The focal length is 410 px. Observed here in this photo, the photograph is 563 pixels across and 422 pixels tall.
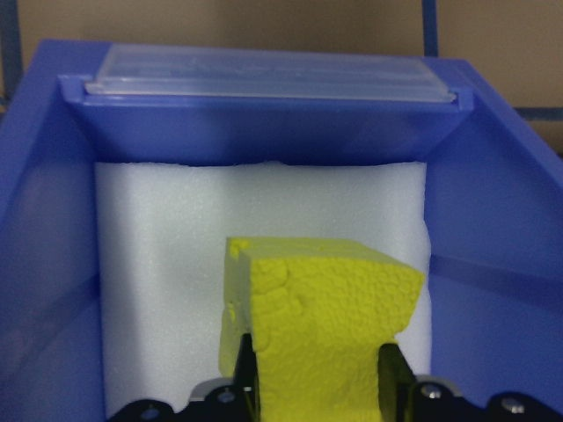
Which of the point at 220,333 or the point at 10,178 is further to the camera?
the point at 220,333

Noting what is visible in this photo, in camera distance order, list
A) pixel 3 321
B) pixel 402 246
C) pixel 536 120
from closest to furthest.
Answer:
pixel 3 321, pixel 402 246, pixel 536 120

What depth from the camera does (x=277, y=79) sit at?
7.07 inches

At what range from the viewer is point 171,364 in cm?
20.5

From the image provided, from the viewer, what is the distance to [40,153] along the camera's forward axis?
0.443ft

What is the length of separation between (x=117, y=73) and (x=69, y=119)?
0.086 feet

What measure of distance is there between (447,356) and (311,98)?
150 mm

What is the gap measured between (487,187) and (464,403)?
0.347ft

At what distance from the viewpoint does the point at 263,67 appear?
18.5cm

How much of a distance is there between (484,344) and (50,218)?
189mm

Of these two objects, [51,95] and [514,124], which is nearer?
[51,95]

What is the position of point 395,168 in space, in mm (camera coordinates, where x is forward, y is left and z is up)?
(225, -61, 24)

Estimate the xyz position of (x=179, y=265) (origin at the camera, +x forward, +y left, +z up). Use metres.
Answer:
(0.204, 0.053, -0.027)

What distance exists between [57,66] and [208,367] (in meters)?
0.154

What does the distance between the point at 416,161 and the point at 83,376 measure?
19.4 centimetres

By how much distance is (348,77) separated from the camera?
0.188 meters

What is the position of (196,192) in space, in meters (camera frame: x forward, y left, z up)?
(0.205, 0.045, 0.009)

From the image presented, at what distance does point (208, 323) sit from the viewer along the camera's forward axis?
208 mm

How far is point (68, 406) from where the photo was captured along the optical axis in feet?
0.512

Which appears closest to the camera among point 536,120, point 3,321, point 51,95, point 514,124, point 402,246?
point 3,321

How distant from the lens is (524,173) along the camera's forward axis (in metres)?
0.161

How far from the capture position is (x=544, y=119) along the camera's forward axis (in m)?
0.276

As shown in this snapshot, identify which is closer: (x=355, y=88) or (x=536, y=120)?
(x=355, y=88)
